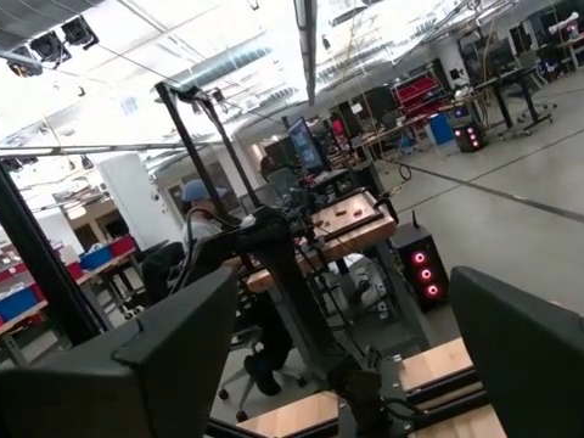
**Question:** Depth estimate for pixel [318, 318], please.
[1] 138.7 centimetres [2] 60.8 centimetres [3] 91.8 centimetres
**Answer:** [2]

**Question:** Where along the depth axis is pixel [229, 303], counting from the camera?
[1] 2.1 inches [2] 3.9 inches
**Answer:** [2]

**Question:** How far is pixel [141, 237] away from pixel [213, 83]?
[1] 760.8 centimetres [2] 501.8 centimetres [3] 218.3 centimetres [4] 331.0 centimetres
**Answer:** [3]

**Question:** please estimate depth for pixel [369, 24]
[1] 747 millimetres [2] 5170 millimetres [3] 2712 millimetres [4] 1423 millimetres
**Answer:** [2]

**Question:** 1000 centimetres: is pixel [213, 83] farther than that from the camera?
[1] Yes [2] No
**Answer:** [2]

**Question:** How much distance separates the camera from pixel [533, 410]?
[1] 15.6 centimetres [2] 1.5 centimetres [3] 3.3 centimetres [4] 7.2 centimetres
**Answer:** [4]

